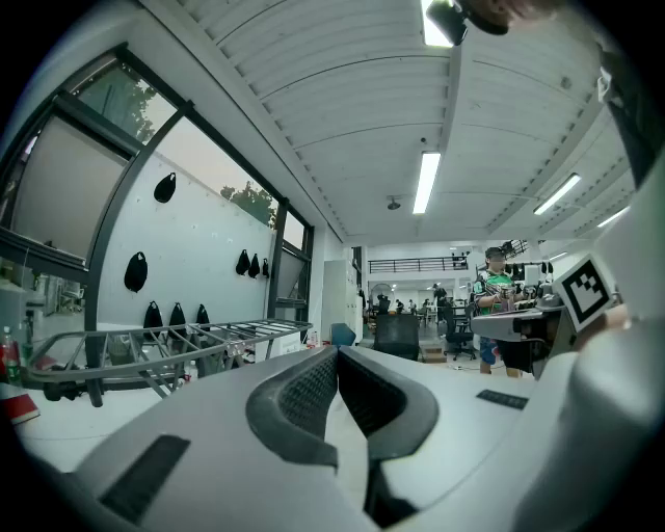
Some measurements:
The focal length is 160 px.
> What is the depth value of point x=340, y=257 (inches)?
About 154.2 in.
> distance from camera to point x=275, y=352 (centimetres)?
About 109.7 cm.
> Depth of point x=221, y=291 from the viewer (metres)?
About 1.282 m.
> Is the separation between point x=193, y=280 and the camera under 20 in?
No.
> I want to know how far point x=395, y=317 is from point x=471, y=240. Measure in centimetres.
About 340.6 cm.
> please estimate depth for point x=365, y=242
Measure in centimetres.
About 399.5 cm.
